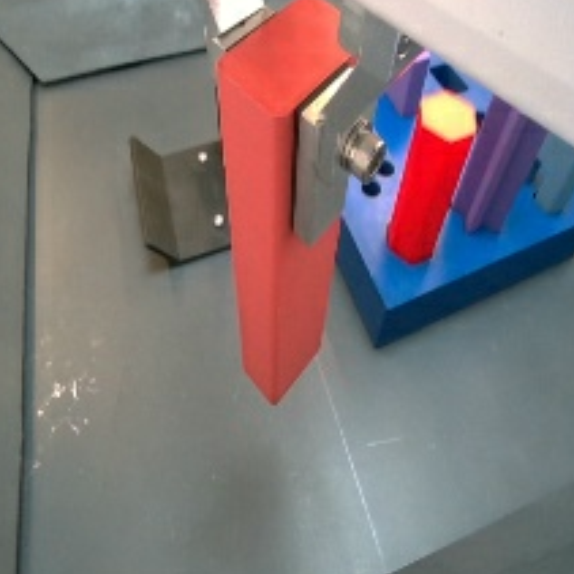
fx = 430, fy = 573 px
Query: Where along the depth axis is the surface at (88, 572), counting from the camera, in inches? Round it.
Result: 12 inches
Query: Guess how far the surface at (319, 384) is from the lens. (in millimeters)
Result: 371 millimeters
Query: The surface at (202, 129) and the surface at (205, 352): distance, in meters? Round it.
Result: 0.23 meters
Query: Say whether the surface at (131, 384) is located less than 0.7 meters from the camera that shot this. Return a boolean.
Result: true
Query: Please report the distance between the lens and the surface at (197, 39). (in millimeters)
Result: 573 millimeters
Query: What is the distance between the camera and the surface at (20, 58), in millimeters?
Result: 524 millimeters
